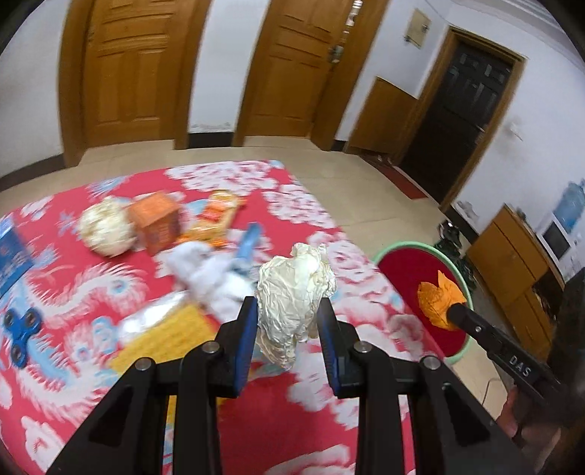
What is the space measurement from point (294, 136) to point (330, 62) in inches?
33.84

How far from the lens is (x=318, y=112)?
80.47 inches

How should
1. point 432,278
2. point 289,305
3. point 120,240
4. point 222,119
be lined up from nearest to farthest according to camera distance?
point 289,305, point 120,240, point 432,278, point 222,119

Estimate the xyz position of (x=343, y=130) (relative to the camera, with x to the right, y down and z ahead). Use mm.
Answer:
(497, -1040, 2043)

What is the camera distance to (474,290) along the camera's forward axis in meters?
1.241

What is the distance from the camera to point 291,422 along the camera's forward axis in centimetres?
14.3

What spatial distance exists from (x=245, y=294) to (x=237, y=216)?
133 mm

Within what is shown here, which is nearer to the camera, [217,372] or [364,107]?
[217,372]

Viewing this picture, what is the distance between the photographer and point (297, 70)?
1615 mm

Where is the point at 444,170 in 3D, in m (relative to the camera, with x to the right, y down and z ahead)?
(1.657, -0.747, 2.054)

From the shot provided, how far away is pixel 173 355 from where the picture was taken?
132 mm

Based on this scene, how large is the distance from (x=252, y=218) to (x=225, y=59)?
1.448 meters

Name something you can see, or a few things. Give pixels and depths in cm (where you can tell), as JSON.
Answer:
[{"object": "blue fidget spinner", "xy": [20, 330]}, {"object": "blue booklet", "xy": [9, 255]}, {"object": "orange box", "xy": [157, 221], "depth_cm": 20.0}, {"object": "crumpled cream paper ball", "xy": [293, 293], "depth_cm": 11.5}, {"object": "red flowered tablecloth", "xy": [86, 296]}]

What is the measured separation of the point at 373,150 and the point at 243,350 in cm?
265.1

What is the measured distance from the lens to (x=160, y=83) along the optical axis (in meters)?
1.166

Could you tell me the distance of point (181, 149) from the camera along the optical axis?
4.768ft

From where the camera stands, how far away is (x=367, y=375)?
2.44 inches

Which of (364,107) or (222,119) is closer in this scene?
(222,119)
